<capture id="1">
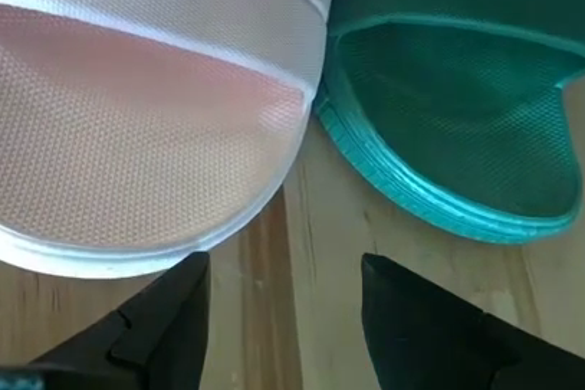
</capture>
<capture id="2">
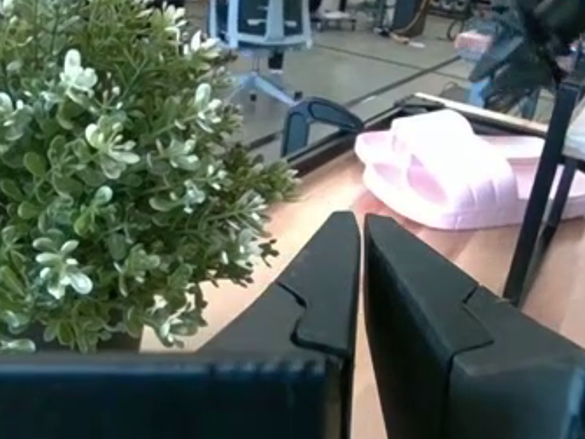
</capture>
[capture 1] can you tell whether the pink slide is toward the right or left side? left
